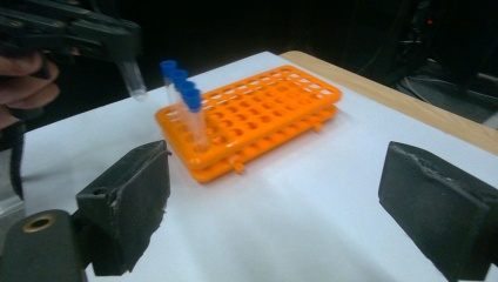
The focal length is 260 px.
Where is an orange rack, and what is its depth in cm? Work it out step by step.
Pixel: (262, 109)
Edges: (173, 150), (339, 90)
Apparent size = sqrt((339 - 173)^2 + (150 - 90)^2) = 177 px
Actual size: about 24.4 cm
Distance from the camera = focal length * actual size / apparent size = 260 * 24.4 / 177 = 35.8 cm
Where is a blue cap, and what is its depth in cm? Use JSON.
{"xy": [168, 65], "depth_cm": 28.1}
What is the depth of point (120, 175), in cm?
6.9
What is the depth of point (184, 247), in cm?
24.8
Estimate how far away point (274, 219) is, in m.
0.269
